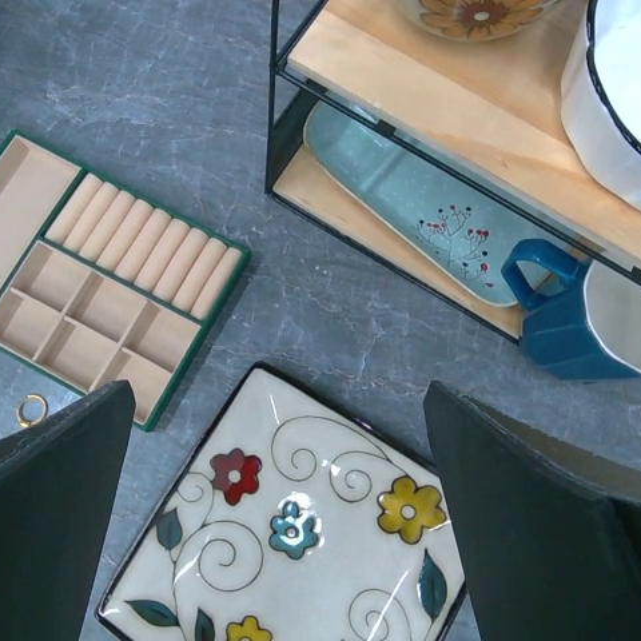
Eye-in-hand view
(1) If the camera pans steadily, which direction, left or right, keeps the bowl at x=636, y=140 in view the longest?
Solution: right
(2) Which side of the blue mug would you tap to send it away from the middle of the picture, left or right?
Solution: left
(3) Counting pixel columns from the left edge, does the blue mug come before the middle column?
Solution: no
